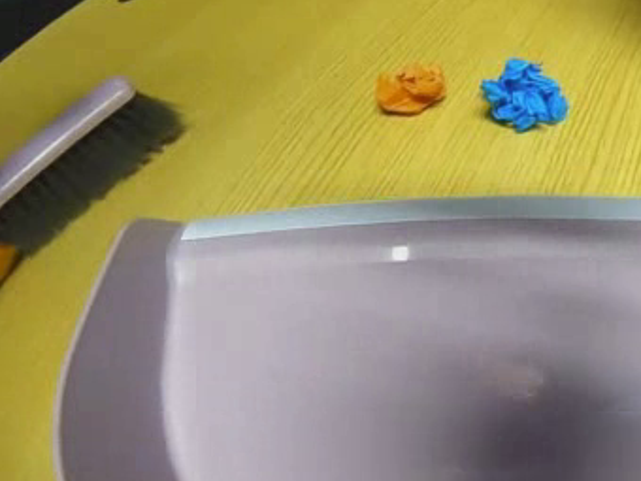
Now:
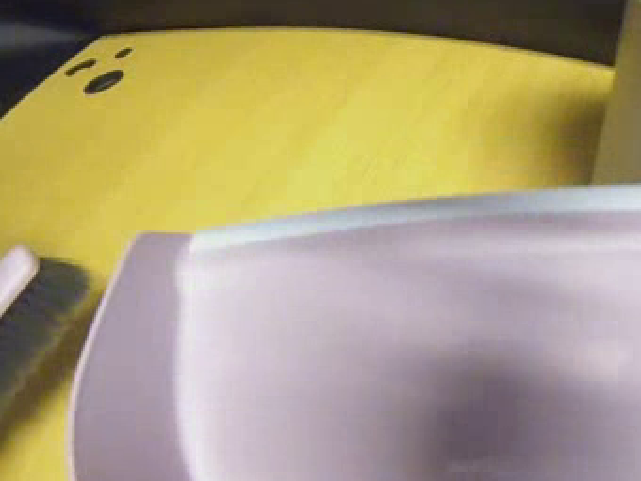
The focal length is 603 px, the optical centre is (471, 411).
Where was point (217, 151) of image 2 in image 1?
[264, 16]
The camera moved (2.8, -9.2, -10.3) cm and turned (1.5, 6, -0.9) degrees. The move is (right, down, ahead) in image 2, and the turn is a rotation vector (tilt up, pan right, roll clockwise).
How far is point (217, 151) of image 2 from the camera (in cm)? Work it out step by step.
Same point in image 1: (264, 16)
Lens distortion: too large to triangulate
Estimated depth ≈ 46.4 cm
